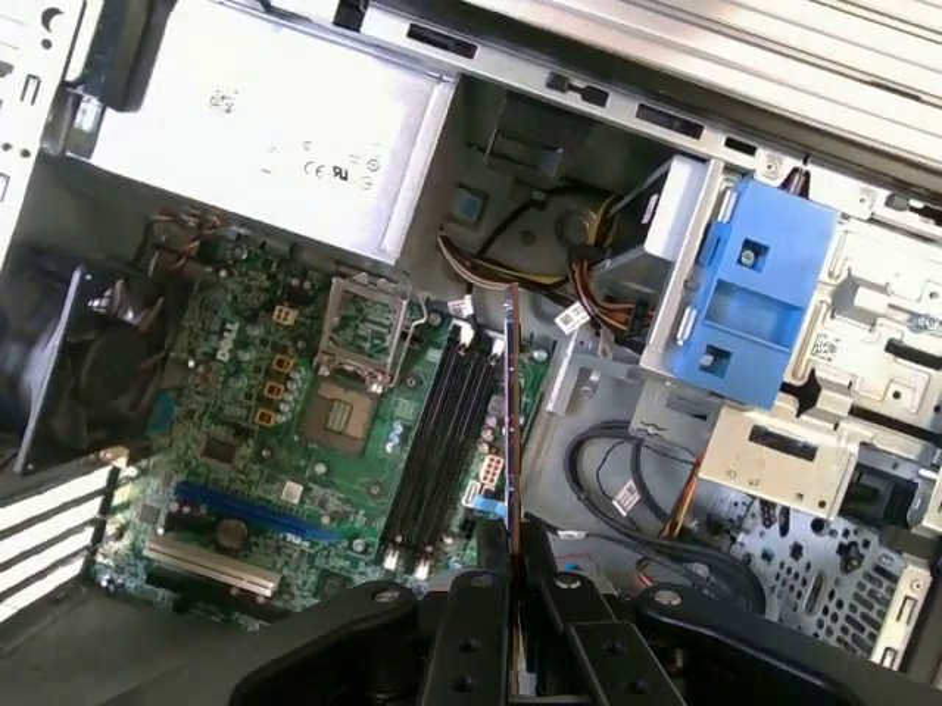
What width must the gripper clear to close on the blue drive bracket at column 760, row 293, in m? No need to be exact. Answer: around 0.05 m
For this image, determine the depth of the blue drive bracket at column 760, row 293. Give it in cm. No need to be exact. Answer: around 22 cm
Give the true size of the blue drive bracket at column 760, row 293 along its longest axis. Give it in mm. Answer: around 81 mm
